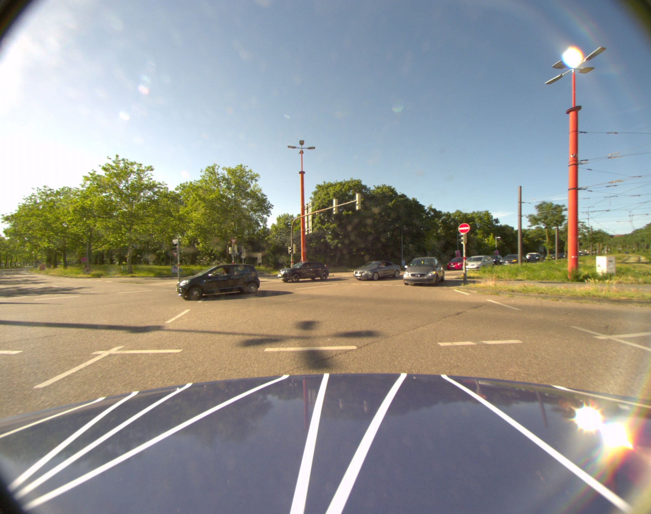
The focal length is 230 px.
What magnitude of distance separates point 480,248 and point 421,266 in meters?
53.7

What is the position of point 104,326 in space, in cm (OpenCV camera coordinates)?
(-591, 179, 607)

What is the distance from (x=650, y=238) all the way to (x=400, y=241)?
257 feet

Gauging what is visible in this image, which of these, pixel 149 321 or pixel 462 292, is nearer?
pixel 149 321

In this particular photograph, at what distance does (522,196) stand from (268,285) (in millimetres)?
26313

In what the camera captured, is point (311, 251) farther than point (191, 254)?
No

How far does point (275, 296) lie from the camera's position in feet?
34.5

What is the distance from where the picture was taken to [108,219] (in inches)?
1198

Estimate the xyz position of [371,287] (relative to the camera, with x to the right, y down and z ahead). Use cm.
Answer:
(244, 156, 1259)

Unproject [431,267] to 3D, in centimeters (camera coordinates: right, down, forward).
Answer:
(597, 47, 1308)

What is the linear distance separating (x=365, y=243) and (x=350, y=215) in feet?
33.5

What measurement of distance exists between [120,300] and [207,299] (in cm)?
425

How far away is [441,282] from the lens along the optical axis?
14.6 metres

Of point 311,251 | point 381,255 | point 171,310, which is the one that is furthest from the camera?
point 381,255

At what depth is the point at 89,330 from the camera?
19.1 ft

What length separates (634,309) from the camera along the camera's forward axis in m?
6.49

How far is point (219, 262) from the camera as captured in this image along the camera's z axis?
43977mm

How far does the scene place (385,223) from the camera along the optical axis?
34.7 meters

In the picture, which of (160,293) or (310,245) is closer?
(160,293)

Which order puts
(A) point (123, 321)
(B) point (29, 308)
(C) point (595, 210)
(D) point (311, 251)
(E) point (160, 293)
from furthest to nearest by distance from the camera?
(D) point (311, 251) → (C) point (595, 210) → (E) point (160, 293) → (B) point (29, 308) → (A) point (123, 321)

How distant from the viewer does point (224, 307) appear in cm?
825

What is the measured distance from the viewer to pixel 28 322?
22.5ft

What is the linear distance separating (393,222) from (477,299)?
26445 millimetres
